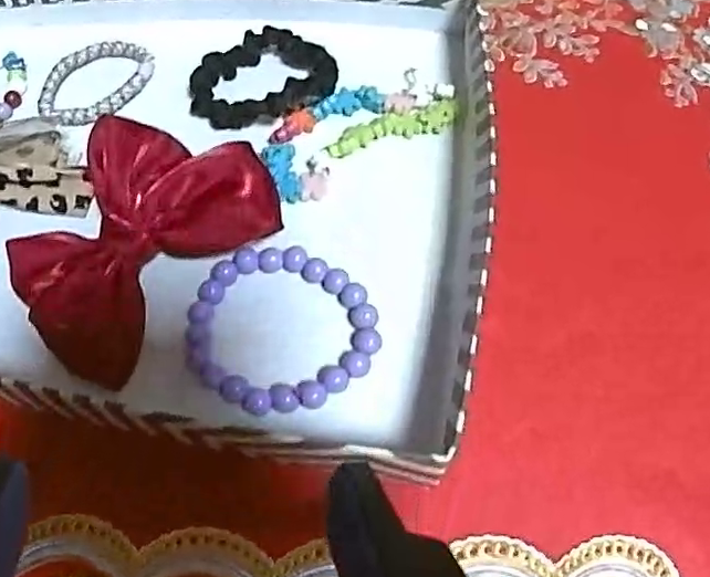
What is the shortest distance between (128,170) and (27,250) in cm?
5.0

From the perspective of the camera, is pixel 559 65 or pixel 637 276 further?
pixel 559 65

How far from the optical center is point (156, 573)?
0.201m

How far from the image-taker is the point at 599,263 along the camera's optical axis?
0.260 m

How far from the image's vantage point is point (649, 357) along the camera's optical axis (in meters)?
0.239

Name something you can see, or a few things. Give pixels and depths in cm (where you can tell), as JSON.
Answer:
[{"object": "purple bracelet", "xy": [284, 332]}, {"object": "red tablecloth", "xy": [644, 318], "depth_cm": 24.8}]

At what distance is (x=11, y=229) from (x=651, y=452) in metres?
0.276

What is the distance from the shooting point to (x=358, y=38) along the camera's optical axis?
326mm

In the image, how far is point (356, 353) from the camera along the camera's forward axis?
235mm

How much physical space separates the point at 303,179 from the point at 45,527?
0.557ft

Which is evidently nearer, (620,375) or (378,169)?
(620,375)

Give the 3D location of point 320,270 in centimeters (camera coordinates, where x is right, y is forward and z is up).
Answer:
(-1.3, 25.1, 0.7)

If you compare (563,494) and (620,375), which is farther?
(620,375)

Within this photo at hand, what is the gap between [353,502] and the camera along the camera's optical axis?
0.109 m

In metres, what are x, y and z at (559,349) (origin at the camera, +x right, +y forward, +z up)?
(0.076, 0.242, -0.022)

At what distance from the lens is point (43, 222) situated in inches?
10.68

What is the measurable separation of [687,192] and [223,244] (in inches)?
8.10

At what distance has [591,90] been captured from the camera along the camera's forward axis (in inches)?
12.22
